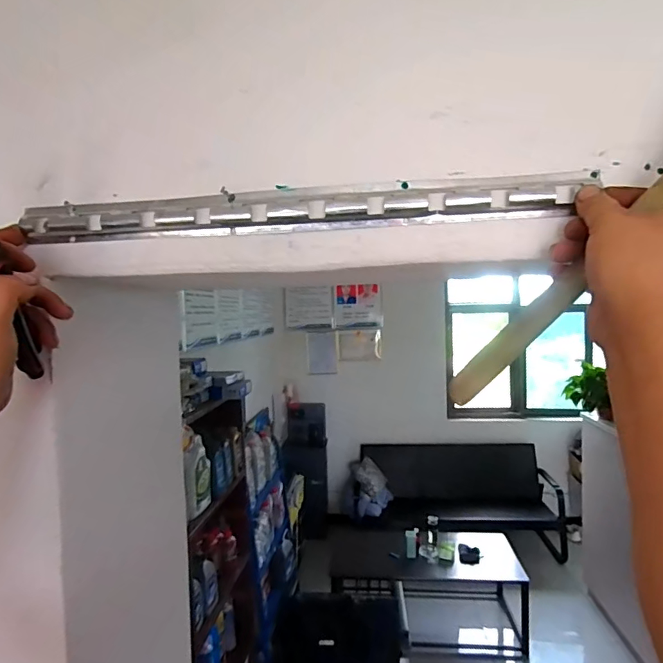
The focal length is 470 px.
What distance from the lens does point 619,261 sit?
0.297 m

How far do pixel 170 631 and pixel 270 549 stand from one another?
6.541 ft

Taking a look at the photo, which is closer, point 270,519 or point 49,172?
point 49,172

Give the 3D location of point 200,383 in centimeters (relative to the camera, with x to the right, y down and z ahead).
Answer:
(-48.9, 19.5, 175.2)

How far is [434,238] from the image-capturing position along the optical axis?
0.395 meters

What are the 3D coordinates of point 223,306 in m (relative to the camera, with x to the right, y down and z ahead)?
(-0.621, -0.142, 2.700)

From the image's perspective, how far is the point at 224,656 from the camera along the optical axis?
6.743 feet

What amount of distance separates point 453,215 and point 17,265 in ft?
1.145

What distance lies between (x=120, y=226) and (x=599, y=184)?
403 mm

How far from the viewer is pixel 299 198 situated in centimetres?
39.8

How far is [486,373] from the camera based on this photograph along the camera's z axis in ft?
1.254

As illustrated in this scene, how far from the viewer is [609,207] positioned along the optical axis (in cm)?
32.3

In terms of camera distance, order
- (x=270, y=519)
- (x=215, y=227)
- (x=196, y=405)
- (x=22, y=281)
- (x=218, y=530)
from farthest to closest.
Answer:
(x=270, y=519)
(x=218, y=530)
(x=196, y=405)
(x=215, y=227)
(x=22, y=281)

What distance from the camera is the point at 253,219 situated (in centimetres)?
40.3

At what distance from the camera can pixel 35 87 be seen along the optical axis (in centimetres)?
38.3

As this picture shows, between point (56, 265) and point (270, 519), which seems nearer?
point (56, 265)

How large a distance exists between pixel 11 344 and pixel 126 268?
0.118 m

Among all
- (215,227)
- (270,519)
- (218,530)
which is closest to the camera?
(215,227)

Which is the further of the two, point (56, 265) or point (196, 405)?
point (196, 405)

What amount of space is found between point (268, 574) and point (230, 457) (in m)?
1.008

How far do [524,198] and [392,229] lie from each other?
10.8 centimetres

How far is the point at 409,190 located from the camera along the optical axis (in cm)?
39.0

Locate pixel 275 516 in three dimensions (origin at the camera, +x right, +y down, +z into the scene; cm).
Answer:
(-32.1, 106.8, 271.8)
